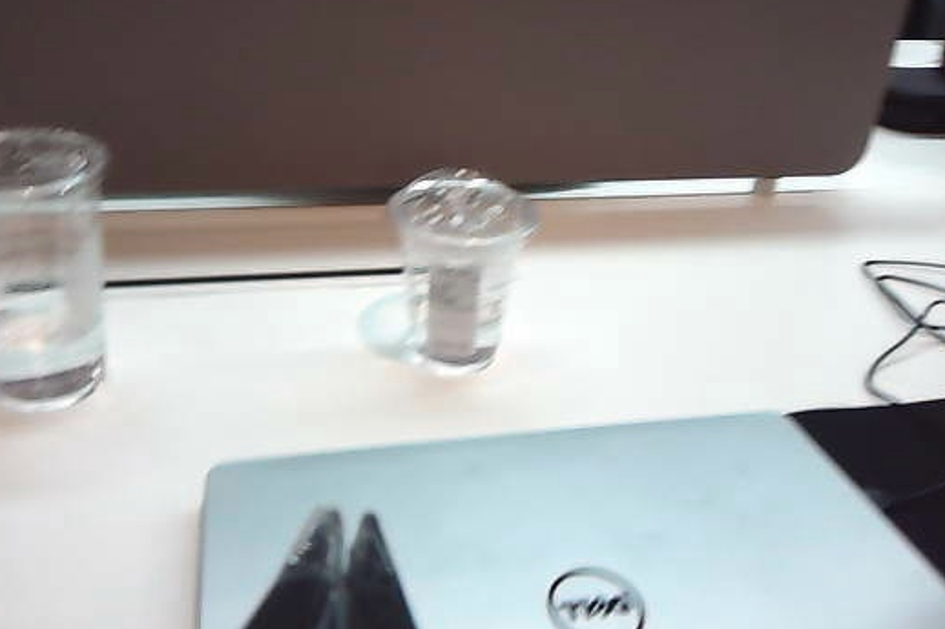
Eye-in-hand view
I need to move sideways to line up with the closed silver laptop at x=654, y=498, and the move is 4.7 in to the right.
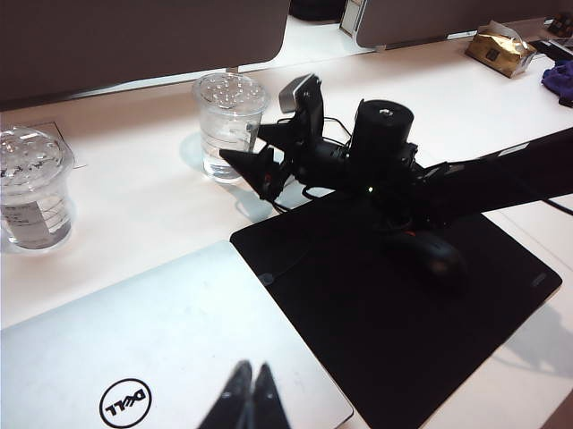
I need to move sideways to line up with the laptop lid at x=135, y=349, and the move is 5.3 in to the left.
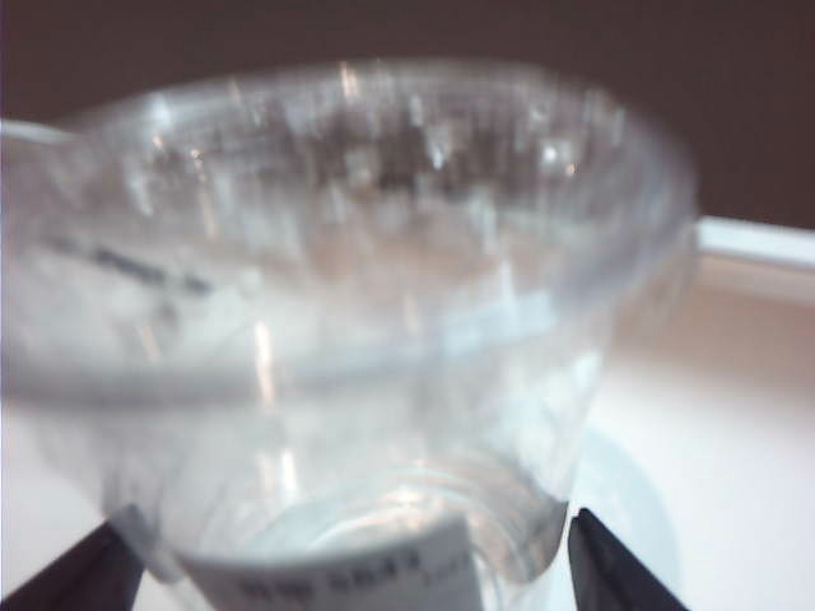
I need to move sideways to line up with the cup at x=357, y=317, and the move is 0.8 in to the left.
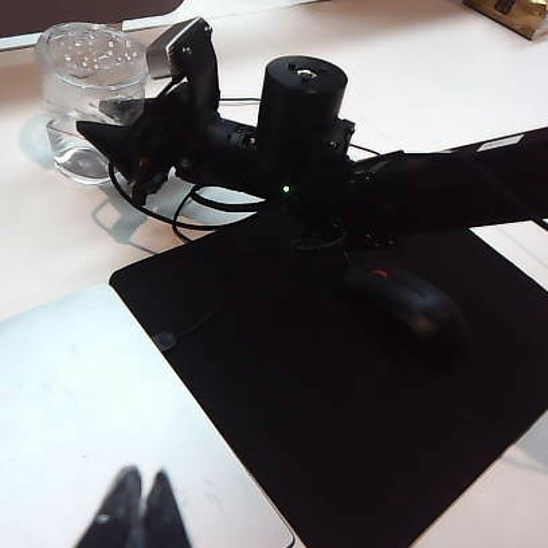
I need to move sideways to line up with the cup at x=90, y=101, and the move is 3.4 in to the left.
